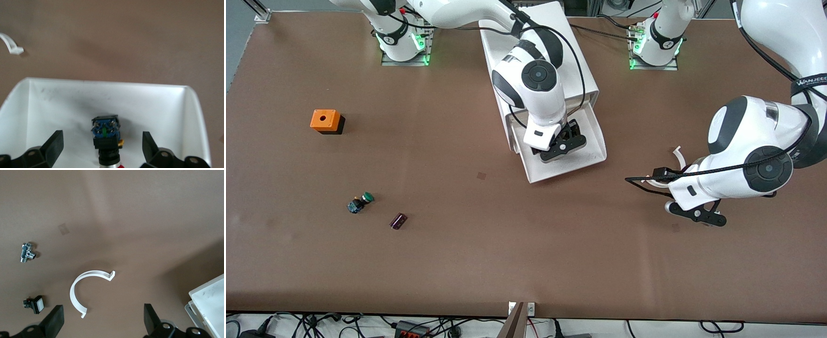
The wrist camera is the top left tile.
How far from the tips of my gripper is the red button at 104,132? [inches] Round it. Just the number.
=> 2
